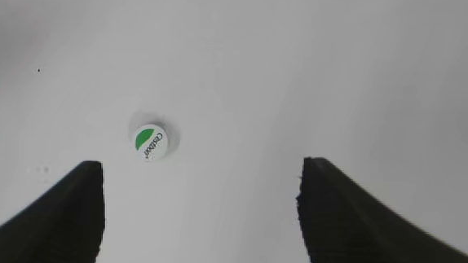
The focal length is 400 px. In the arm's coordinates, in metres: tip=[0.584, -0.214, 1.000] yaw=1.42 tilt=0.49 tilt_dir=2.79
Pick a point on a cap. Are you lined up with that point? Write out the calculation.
Cap: pixel (151, 142)
Spot straight below the gripper: (173, 150)
Offset right in the image ≈ -0.018 m
Offset up in the image ≈ 0.007 m
Image right, in the arm's axes = (cos(yaw), sin(yaw)) = (cos(1.42), sin(1.42)) = (0.150, 0.989)
Image up, in the arm's axes = (-sin(yaw), cos(yaw)) = (-0.989, 0.150)
Move = offset right * image right + offset up * image up = -0.018 * (0.150, 0.989) + 0.007 * (-0.989, 0.150) = (-0.010, -0.017) m
New position = tip + move = (0.584, -0.214) + (-0.010, -0.017) = (0.574, -0.231) m
Length of the move = sqrt((-0.010)^2 + (-0.017)^2) = 0.01972 m
Lined up (within 0.02 m)? 0.01972 < 0.02, so yes
